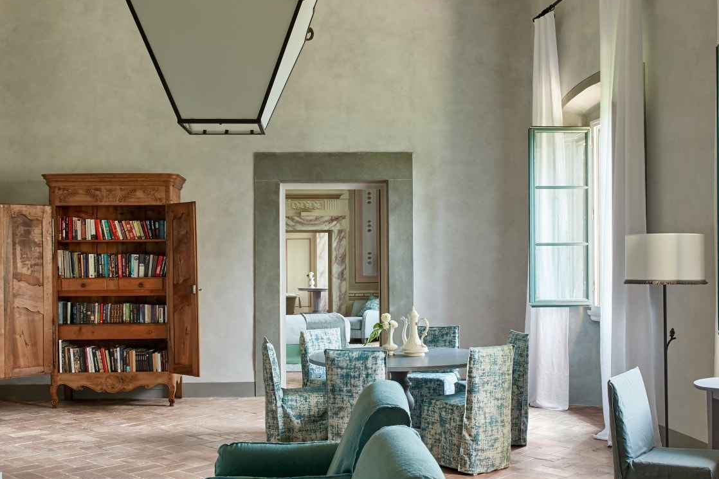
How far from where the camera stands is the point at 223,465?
316 cm

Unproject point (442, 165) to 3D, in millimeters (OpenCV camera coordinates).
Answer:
(855, -762, 8645)

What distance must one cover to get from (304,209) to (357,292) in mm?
1902

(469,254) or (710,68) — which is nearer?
(710,68)

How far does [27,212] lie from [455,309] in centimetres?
432

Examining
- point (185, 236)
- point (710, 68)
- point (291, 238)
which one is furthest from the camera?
point (291, 238)

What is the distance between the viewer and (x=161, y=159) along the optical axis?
855 cm

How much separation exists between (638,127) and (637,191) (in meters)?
0.46

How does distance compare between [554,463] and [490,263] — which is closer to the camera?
[554,463]

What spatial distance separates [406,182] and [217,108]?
20.7 ft

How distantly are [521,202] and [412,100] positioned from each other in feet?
5.07

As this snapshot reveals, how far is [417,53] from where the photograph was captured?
28.4 ft

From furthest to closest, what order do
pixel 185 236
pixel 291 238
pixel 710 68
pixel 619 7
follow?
pixel 291 238, pixel 185 236, pixel 619 7, pixel 710 68

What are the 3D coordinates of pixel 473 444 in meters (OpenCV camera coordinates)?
(0.72, 1.29, 5.19)

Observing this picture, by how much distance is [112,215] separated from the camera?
8.61 meters

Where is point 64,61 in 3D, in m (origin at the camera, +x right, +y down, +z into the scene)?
(-3.01, -1.81, 8.54)

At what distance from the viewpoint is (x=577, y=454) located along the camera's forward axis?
19.1 feet

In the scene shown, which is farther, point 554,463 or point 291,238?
point 291,238

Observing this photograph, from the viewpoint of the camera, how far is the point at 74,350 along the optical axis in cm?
805

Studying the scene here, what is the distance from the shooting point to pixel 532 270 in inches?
287

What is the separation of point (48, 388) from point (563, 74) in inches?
235

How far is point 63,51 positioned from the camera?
8539 mm

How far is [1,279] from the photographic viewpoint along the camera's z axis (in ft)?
25.4
